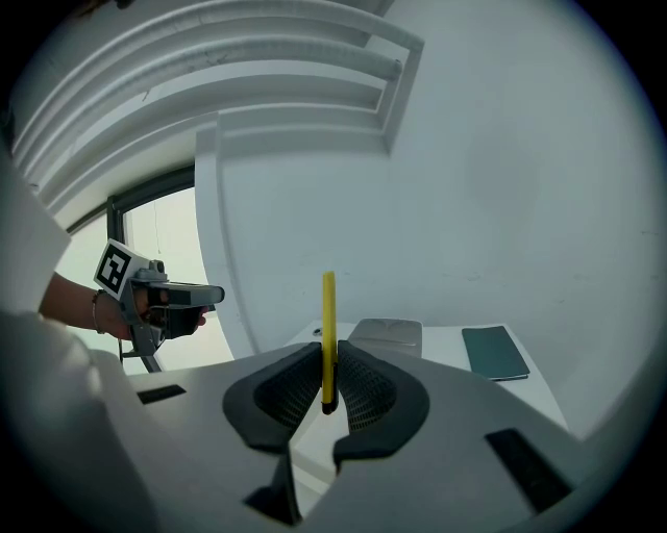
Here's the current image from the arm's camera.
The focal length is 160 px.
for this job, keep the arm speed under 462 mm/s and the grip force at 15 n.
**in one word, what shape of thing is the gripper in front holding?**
stick

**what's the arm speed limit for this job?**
the arm speed should stay under 462 mm/s.

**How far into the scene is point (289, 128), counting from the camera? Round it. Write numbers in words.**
Sixty-five centimetres.

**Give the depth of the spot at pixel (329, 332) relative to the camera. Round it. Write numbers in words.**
Ten centimetres.

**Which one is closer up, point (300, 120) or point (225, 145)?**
Point (225, 145).

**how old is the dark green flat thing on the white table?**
i can't tell its age from the photo.

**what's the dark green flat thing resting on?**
a white table

